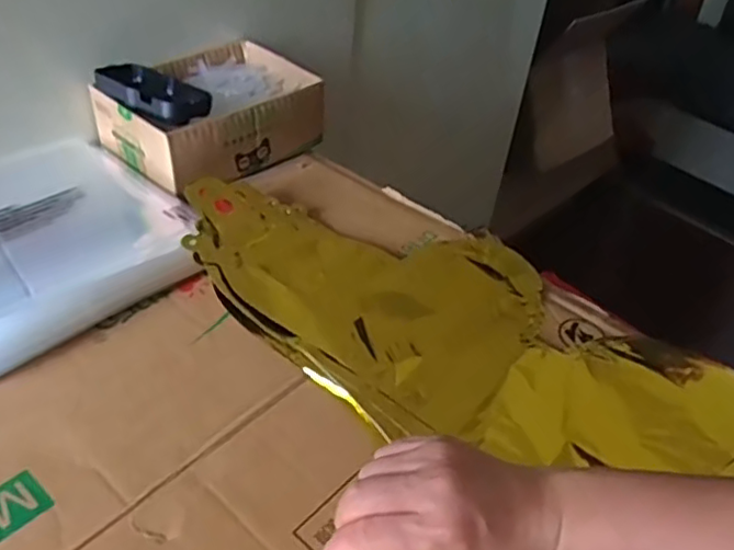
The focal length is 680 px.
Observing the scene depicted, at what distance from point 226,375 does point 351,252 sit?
0.527ft

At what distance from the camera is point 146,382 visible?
0.46 metres

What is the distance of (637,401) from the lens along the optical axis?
19.41 inches

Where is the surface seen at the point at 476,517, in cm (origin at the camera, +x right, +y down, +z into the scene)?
(5.4, 11.9, 33.1)

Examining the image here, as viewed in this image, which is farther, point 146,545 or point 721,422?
point 721,422

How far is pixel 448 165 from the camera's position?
179.4 centimetres

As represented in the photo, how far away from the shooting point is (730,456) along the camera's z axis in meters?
0.47

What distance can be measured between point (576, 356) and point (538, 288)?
0.08 m

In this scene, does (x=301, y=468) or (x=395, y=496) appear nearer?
(x=395, y=496)

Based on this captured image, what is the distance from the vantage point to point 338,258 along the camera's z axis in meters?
0.56

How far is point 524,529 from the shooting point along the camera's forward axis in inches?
13.41

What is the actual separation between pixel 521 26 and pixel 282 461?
1299 mm

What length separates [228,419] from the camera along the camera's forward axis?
1.439 ft

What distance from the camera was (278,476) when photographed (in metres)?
0.41

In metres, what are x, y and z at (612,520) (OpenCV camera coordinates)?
(0.126, 0.126, 0.345)

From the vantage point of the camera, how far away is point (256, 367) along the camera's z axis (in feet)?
1.55

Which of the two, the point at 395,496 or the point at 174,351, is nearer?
the point at 395,496

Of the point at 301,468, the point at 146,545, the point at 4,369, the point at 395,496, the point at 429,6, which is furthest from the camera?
the point at 429,6

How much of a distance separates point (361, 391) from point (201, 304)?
149 mm

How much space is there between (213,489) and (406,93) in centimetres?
153.0

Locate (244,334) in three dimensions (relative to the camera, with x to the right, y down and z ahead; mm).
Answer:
(-90, 44, 497)

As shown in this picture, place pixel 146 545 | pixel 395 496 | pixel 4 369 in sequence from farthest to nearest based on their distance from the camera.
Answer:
pixel 4 369
pixel 146 545
pixel 395 496

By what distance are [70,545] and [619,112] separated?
2.73 m
